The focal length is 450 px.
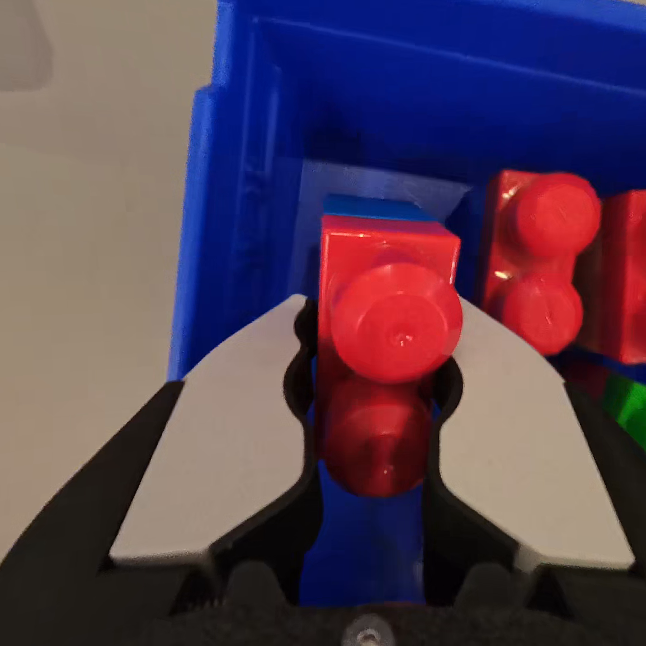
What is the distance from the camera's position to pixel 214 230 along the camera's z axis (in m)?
0.130

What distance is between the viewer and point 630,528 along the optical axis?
6.0 cm

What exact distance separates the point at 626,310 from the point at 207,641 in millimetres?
167

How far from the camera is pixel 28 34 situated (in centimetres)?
21.9

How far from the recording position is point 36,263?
235 mm

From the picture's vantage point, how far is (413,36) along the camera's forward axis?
0.125 metres

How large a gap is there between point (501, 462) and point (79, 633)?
0.062 meters

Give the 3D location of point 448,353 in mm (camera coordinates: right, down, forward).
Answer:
(26, 6, 89)

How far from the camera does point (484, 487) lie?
6.8cm

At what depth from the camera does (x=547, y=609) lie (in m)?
0.057

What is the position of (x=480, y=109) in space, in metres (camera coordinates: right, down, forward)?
(0.058, -0.076, 0.157)

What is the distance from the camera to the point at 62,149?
0.225 m

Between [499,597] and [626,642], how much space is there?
0.58 inches

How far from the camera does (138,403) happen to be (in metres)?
0.241

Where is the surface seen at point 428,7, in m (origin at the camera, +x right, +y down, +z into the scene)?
(0.028, -0.080, 0.114)
